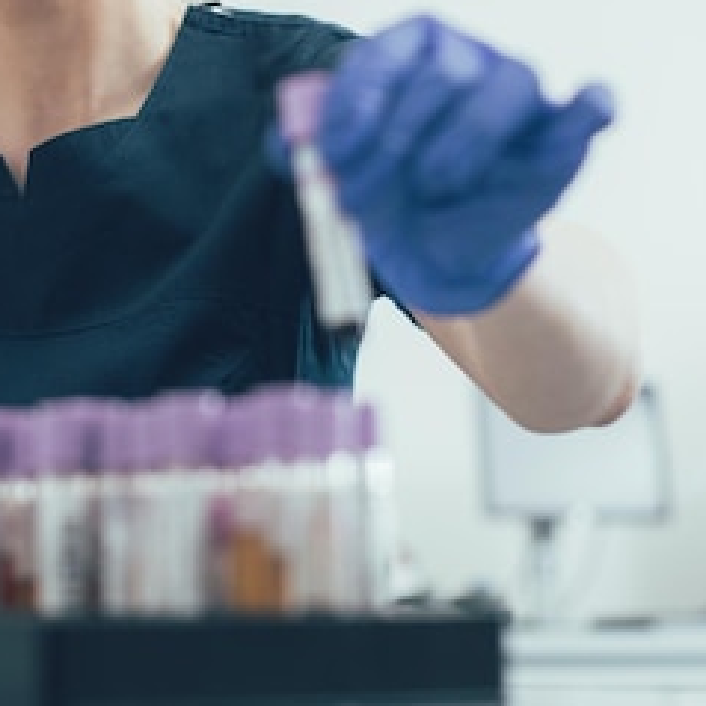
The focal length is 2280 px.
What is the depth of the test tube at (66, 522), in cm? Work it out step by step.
Opposite edges: (67, 402), (63, 616)
Actual size ~ 7.0 cm
Size in pixels = sqrt((67 - 63)**2 + (616 - 402)**2) = 214 px
Distance from the camera = focal length * actual size / size in pixels = 2280 * 7.0 / 214 = 74.6 cm
